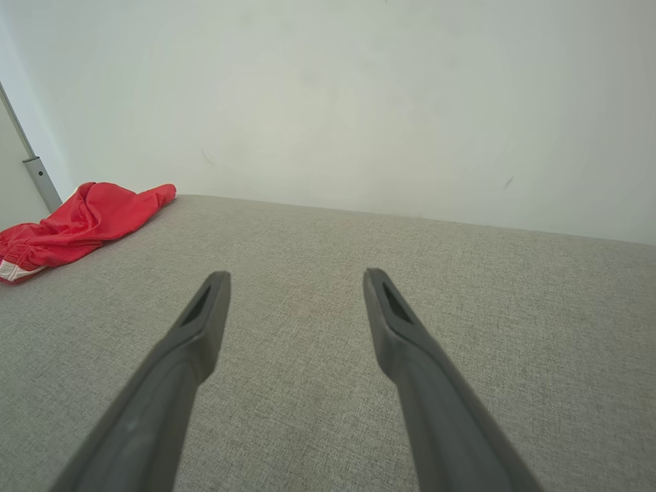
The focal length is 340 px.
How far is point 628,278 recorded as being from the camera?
0.264m

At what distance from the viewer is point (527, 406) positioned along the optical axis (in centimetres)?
17.3

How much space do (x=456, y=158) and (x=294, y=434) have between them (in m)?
0.454

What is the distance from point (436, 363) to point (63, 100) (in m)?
1.096

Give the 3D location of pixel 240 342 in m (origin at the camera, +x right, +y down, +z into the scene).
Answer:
(-0.062, 0.069, 0.231)

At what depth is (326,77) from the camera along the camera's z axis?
1.752 feet

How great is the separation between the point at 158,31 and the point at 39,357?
0.626 m

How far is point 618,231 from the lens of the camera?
454mm

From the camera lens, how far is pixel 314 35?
1.690 ft

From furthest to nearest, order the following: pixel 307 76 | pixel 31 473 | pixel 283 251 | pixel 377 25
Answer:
1. pixel 307 76
2. pixel 377 25
3. pixel 283 251
4. pixel 31 473

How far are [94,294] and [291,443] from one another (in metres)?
0.249

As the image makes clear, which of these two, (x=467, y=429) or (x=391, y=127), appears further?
(x=391, y=127)

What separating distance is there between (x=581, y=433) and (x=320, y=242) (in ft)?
0.829

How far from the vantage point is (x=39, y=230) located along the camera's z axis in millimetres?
419

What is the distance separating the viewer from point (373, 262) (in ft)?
1.005

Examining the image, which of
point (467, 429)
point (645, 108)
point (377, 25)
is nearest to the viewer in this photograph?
point (467, 429)

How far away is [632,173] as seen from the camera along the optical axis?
0.424m

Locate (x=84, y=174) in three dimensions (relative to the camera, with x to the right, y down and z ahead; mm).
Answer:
(-688, -204, 908)

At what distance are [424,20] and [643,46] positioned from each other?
0.803ft

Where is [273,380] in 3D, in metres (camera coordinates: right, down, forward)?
(-0.034, 0.084, 0.201)

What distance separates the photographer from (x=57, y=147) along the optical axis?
914 mm

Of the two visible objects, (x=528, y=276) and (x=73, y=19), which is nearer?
(x=528, y=276)

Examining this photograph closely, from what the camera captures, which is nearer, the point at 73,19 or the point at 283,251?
the point at 283,251
